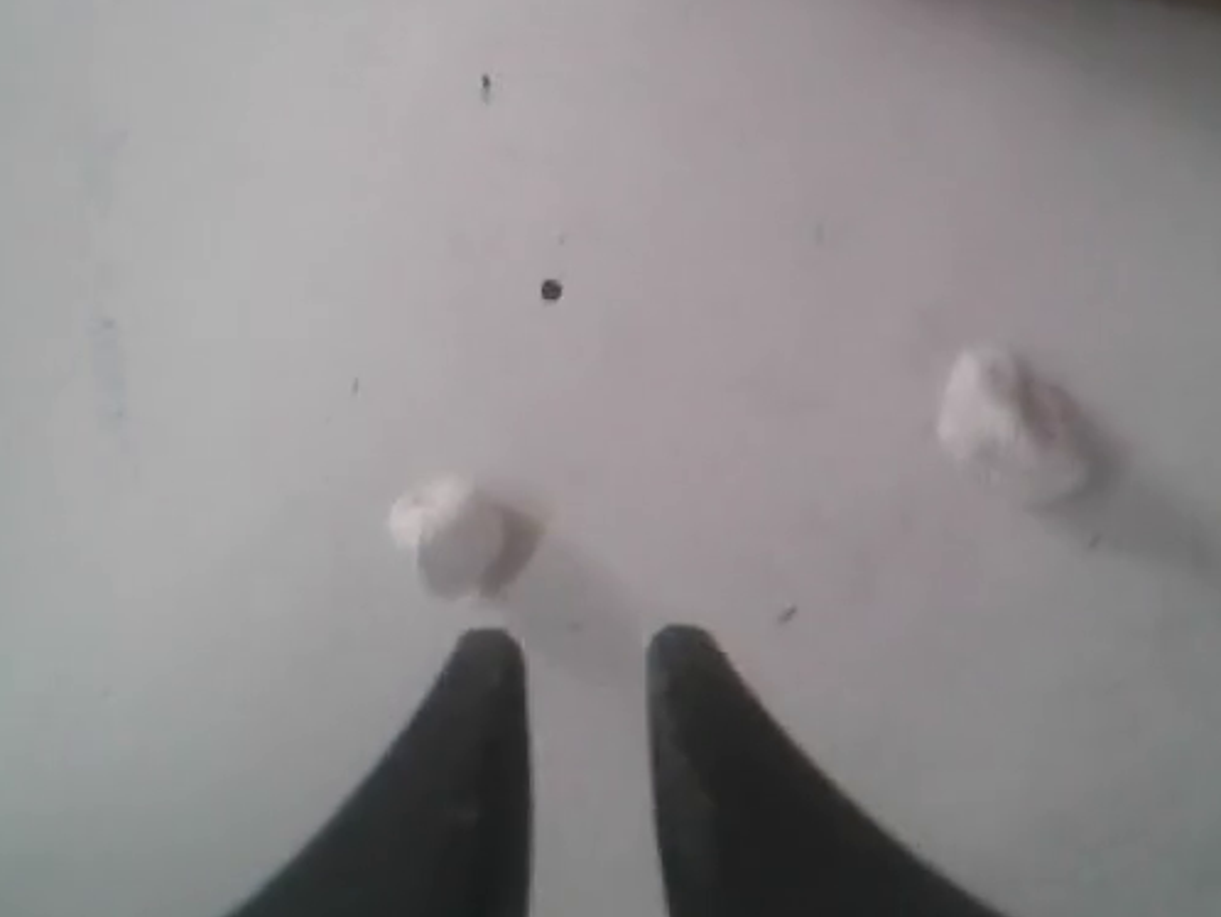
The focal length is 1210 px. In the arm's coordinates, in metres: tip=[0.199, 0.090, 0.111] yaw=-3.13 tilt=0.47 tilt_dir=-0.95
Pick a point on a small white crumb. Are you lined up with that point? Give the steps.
Small white crumb: pixel (1008, 430)
Spot straight below the gripper: (722, 604)
Gap right in the image ≈ 0.049 m
Gap up in the image ≈ 0.032 m
Image right, in the arm's axes = (cos(yaw), sin(yaw)) = (cos(-3.13), sin(-3.13)) = (-1.000, -0.012)
Image up, in the arm's axes = (-sin(yaw), cos(yaw)) = (0.012, -1.000)
Move = gap right × image right + gap up × image up = 0.049 × (-1.000, -0.012) + 0.032 × (0.012, -1.000) = (-0.049, -0.033) m
New position = tip + move = (0.199, 0.090) + (-0.049, -0.033) = (0.150, 0.057) m
Distance to move = √((-0.049)² + (-0.033)²) = 0.059 m
Lined up (within 0.02 m)? 0.059 ≥ 0.02, so no
